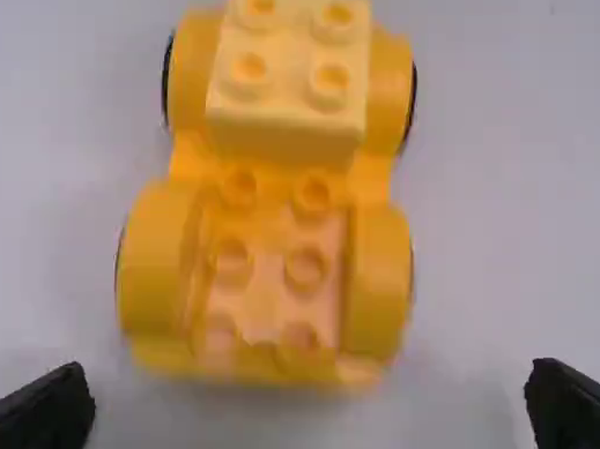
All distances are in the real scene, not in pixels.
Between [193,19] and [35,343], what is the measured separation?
8.8cm

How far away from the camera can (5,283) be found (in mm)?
116

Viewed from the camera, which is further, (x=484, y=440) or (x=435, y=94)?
(x=435, y=94)

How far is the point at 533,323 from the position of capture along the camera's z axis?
0.124 meters

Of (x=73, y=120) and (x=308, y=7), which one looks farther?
(x=73, y=120)

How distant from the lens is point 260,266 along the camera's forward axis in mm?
100

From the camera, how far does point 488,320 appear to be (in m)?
0.124

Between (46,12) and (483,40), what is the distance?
0.144 m

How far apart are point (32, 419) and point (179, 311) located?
1.19 inches

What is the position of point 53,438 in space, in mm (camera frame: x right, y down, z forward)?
(-45, 39, 83)

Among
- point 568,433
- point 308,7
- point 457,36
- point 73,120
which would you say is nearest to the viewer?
point 568,433

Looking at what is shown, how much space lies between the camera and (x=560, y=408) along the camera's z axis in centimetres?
8.2

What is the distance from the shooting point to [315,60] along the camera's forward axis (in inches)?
3.87

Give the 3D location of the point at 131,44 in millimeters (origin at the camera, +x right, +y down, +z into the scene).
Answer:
(-53, -57, 141)

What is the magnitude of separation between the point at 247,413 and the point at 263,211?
50 millimetres

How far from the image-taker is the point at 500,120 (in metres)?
0.144

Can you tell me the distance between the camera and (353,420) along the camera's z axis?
4.44 inches

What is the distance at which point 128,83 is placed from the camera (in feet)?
0.449

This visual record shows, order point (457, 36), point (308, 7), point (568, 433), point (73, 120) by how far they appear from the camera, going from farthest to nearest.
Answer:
1. point (457, 36)
2. point (73, 120)
3. point (308, 7)
4. point (568, 433)

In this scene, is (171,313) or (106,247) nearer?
(171,313)

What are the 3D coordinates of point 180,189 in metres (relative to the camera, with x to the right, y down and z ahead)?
(-0.025, -0.007, 0.096)
